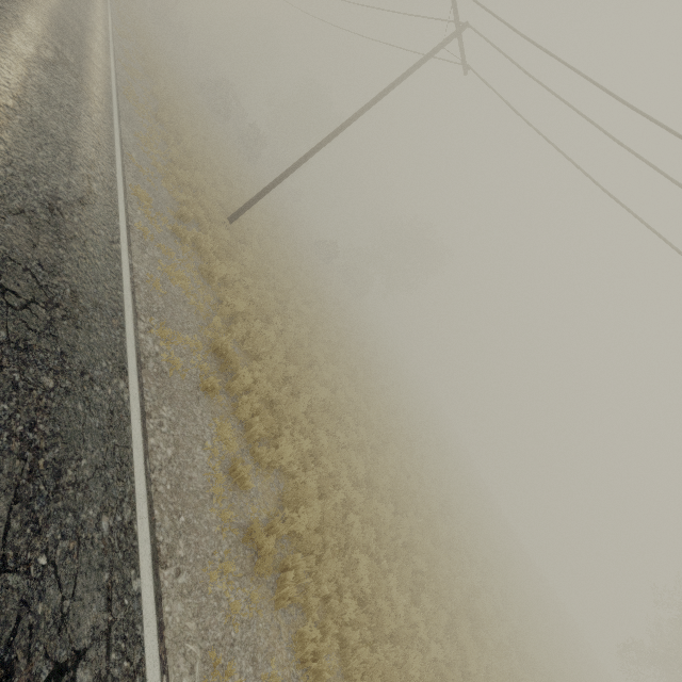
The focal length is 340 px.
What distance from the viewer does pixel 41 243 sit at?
5496 millimetres

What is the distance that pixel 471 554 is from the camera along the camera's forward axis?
16.5 m

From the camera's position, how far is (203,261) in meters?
11.1

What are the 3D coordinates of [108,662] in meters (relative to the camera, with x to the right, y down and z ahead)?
(-2.20, 3.04, 3.22)

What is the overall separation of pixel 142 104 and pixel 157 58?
15479 mm

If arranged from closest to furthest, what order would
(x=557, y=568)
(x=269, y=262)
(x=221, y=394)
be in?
(x=221, y=394) < (x=269, y=262) < (x=557, y=568)

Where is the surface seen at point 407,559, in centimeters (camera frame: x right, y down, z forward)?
(208, 682, 1062)

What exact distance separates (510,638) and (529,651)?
5.56 ft

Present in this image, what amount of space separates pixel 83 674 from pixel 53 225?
643 cm

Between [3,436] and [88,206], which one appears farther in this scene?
[88,206]

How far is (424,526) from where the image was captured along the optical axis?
12.4 m

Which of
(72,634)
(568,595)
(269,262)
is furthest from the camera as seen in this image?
(568,595)

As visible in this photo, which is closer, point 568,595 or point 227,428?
point 227,428

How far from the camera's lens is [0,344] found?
159 inches

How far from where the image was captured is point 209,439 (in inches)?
254

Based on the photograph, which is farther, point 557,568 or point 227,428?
point 557,568

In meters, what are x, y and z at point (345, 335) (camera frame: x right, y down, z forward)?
(0.34, -0.41, 24.00)

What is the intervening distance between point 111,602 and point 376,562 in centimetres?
746

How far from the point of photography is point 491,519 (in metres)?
28.8

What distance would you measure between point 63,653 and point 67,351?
3.45 meters

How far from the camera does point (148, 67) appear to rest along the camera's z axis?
2016 centimetres
